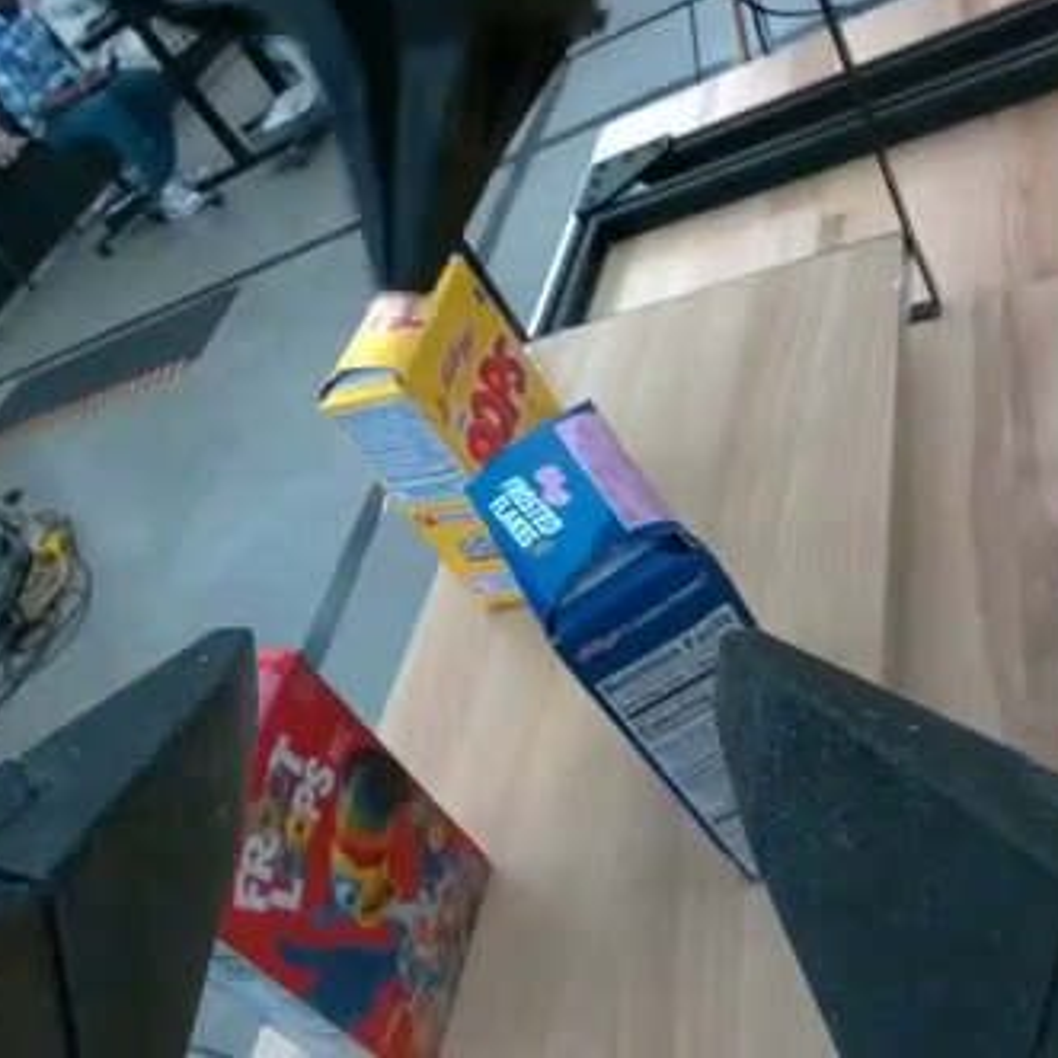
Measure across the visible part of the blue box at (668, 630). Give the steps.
True span ≈ 4.0 cm
Endpoints: (590, 693), (730, 581)
Span in the image = √((730 - 590)² + (693 - 581)²) = 179 px
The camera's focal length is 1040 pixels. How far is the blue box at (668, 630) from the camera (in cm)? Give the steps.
Distance = focal length · true span / span in the image = 1040 · 4.0 / 179 = 23.2 cm
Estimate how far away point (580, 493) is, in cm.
24.5
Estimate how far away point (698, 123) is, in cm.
71.4
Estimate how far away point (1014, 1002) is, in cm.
6.3
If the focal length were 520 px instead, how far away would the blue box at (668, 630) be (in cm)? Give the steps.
Distance = focal length · true span / span in the image = 520 · 4.0 / 179 = 11.6 cm
